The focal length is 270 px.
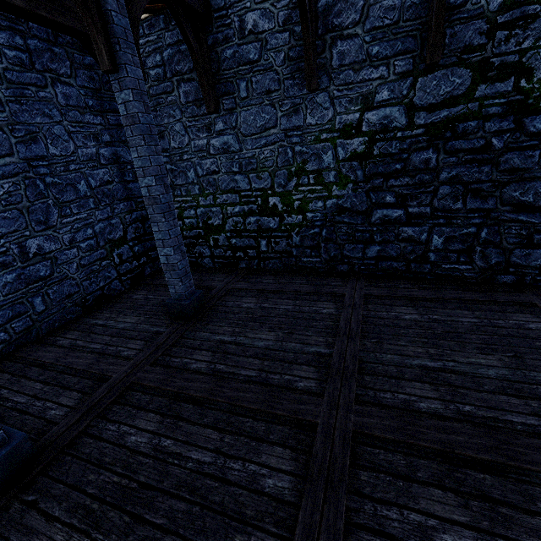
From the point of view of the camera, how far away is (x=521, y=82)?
14.4 ft

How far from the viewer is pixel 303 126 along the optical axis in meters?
5.72

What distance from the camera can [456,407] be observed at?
290cm

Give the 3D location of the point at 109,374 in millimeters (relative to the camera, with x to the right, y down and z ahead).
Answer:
(-2388, 1536, 4012)

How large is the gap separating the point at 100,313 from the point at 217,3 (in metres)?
6.87

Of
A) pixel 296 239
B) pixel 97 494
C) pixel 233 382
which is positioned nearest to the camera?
pixel 97 494

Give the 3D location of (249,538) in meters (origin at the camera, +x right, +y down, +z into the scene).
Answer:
(-0.16, 2.06, 2.09)

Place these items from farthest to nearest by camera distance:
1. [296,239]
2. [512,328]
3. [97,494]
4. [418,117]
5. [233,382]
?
[296,239] → [418,117] → [512,328] → [233,382] → [97,494]

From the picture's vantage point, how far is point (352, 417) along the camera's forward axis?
2896mm

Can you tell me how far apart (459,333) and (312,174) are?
413 centimetres

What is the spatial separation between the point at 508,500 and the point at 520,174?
479cm

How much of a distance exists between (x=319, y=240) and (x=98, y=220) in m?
5.32

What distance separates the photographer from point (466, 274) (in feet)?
17.2

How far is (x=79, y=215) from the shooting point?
19.9ft

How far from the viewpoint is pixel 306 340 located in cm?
427

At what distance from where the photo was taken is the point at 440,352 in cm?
368

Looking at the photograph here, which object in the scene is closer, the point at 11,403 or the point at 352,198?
the point at 11,403

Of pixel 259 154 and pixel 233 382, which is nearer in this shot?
pixel 233 382

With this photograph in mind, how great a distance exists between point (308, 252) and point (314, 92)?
11.0ft

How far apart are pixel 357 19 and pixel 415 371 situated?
19.3 feet

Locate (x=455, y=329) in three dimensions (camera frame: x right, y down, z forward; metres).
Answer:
(2.79, 0.89, 4.08)

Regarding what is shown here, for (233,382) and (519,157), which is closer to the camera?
(233,382)

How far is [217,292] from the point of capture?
6.25 metres
